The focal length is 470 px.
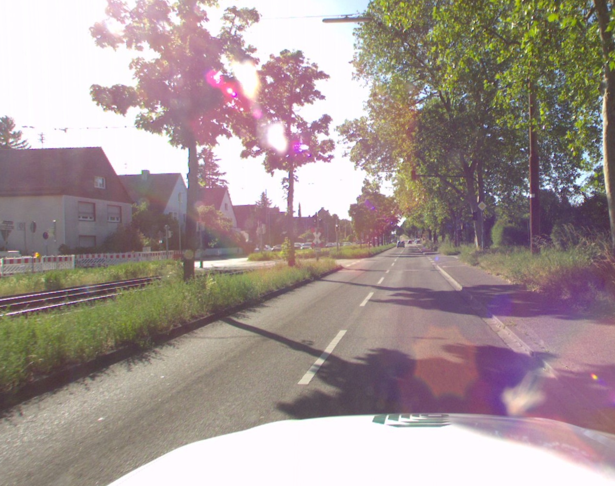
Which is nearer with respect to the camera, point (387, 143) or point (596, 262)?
point (596, 262)

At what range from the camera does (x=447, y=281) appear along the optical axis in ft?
52.8

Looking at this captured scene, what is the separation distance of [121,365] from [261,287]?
7000 millimetres

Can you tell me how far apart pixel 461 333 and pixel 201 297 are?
599 cm

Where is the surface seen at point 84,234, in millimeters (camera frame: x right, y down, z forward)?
(-20036, -812, 49041)

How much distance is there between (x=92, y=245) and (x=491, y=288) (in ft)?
149

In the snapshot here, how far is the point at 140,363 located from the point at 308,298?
6.60 m

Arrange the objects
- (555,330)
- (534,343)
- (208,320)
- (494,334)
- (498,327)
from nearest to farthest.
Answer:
1. (534,343)
2. (555,330)
3. (494,334)
4. (498,327)
5. (208,320)

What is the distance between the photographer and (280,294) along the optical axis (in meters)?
14.2

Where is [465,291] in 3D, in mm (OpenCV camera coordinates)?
(4568, 1387, 12810)

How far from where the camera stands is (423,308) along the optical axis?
32.5 ft

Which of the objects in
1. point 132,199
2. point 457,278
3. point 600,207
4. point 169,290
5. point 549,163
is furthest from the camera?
point 132,199

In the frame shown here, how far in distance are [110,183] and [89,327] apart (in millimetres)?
49100

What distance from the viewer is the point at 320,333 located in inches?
311

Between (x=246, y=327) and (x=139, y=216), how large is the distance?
54.1 metres

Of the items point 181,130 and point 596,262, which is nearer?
point 596,262

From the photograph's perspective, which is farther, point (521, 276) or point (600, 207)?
point (600, 207)

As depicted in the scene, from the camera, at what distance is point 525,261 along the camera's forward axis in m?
12.9

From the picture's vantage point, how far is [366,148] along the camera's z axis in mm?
29128

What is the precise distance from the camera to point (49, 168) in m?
49.7

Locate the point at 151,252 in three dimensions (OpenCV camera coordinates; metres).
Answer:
(-12.96, 0.82, 44.38)

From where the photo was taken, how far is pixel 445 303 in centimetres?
1068

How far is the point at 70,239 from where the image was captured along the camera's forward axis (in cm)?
4731
